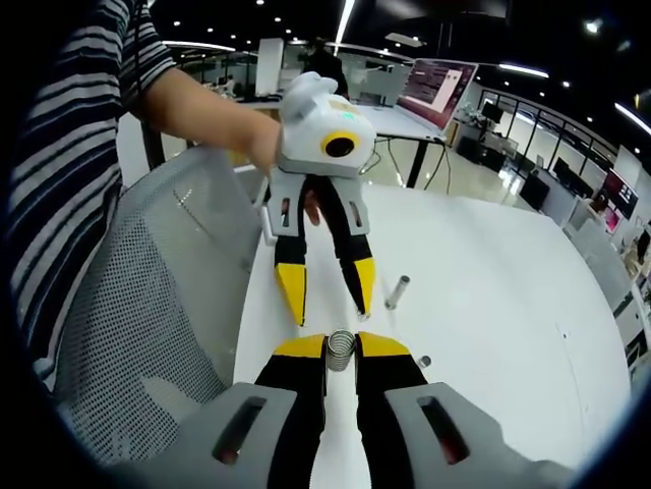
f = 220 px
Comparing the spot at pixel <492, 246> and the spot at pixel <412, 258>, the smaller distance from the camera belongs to the spot at pixel <412, 258>.
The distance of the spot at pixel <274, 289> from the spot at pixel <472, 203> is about 0.605 meters.
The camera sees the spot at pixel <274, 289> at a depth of 0.273 meters.
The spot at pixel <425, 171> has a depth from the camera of 2.951 meters.
